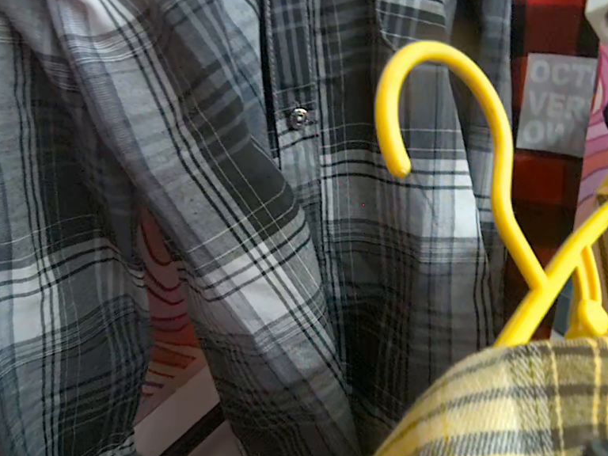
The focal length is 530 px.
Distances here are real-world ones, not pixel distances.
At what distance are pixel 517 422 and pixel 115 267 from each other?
305mm

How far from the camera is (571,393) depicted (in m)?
0.15

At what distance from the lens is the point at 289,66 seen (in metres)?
0.32

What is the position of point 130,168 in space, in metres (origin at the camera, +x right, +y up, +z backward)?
(-0.087, 0.029, -0.276)

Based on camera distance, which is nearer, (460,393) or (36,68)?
(460,393)

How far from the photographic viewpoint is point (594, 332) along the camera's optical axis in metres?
0.18

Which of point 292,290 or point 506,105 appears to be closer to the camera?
point 292,290

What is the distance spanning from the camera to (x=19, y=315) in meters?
0.33

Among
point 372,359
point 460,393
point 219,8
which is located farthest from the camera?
point 372,359

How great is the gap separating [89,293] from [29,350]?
47 millimetres

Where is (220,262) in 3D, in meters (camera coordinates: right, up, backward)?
(-0.044, -0.016, -0.296)

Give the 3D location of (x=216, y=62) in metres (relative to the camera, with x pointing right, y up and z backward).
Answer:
(-0.042, 0.077, -0.260)

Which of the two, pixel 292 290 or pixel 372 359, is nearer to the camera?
pixel 292 290

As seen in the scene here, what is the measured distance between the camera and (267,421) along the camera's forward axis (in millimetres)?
375

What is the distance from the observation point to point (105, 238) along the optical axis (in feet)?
1.22

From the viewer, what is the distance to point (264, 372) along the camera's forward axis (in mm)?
338

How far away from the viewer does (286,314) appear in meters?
0.32

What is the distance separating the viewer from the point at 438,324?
337 millimetres

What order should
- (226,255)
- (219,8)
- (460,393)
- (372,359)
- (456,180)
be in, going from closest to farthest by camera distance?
(460,393), (219,8), (226,255), (456,180), (372,359)

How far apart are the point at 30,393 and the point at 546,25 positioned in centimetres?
42.6

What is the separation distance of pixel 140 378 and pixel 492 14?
356 mm

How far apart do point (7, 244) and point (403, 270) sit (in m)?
0.23

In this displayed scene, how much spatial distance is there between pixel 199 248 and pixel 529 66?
0.28m
